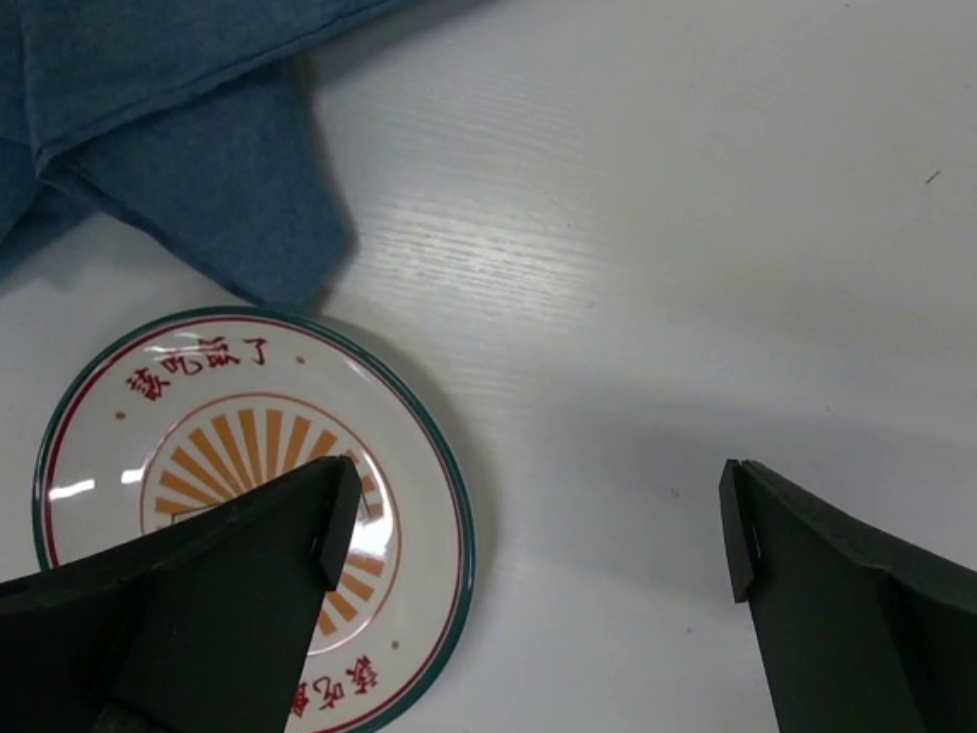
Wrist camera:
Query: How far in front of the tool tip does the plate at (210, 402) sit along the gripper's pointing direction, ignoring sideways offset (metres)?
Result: 0.103 metres
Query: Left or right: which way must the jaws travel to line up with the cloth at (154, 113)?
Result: left
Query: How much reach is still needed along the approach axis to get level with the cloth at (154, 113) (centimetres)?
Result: 15.5 centimetres
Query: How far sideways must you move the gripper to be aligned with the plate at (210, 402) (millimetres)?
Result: 150 millimetres left
